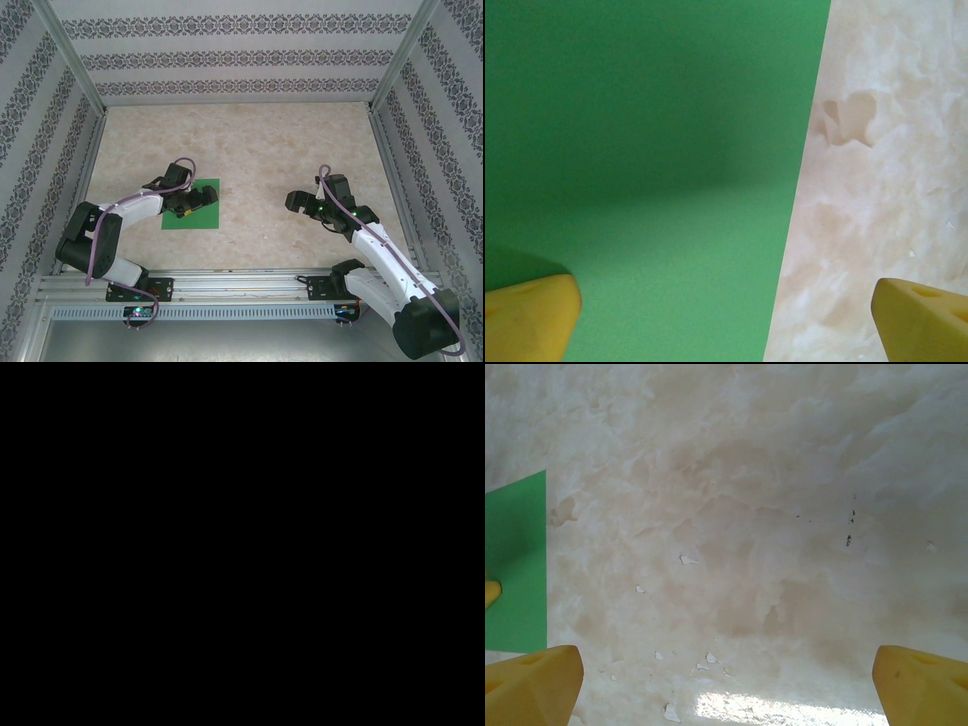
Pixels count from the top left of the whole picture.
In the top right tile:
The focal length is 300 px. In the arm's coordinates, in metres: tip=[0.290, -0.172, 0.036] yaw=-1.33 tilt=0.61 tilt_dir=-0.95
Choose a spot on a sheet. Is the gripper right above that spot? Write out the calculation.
Sheet: pixel (643, 166)
Going straight down, the gripper lands at: (690, 261)
Gap right in the image ≈ -0.016 m
Gap up in the image ≈ 0.039 m
Image right, in the arm's axes = (cos(yaw), sin(yaw)) = (cos(-1.33), sin(-1.33)) = (0.238, -0.971)
Image up, in the arm's axes = (-sin(yaw), cos(yaw)) = (0.971, 0.238)
Move = gap right * image right + gap up * image up = -0.016 * (0.238, -0.971) + 0.039 * (0.971, 0.238) = (0.034, 0.025) m
New position = tip + move = (0.290, -0.172) + (0.034, 0.025) = (0.324, -0.147) m
Distance to move = sqrt(0.034^2 + 0.025^2) = 0.042 m
Lined up (within 0.02 m)? 0.042 >= 0.02, so no
